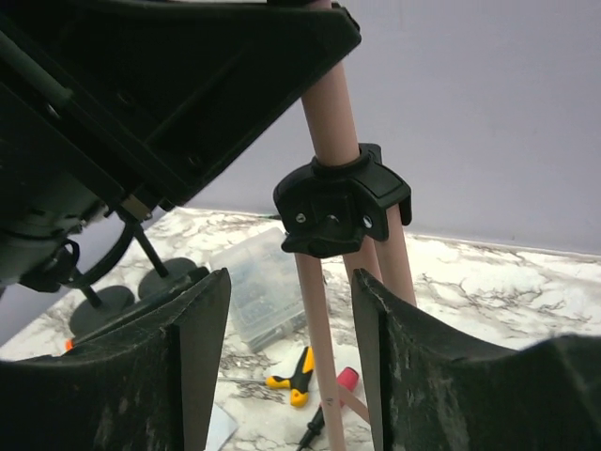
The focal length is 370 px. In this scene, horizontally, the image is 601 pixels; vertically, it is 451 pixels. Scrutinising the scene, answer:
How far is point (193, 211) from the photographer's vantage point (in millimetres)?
880

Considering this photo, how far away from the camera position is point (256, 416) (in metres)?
0.42

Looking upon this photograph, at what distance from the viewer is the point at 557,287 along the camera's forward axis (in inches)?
18.12

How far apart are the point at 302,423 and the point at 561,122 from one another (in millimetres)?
458

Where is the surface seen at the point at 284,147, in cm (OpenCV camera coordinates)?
(-3.5, -14.7, 66.7)

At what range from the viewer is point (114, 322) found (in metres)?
0.57

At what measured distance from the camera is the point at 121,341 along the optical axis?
7.8 cm

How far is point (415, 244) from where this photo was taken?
592mm

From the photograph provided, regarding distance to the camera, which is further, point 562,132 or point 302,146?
point 302,146

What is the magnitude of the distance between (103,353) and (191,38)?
3.87 inches

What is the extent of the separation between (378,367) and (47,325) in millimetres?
766

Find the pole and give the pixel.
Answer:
(329,103)

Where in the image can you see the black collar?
(338,202)

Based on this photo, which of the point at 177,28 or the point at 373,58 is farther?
the point at 373,58

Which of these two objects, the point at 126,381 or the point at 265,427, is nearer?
the point at 126,381

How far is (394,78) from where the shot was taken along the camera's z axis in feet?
1.62

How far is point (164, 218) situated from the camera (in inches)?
35.07

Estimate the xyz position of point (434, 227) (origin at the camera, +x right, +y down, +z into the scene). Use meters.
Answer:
(0.213, -0.001, 0.599)

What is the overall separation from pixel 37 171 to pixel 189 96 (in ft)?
0.21
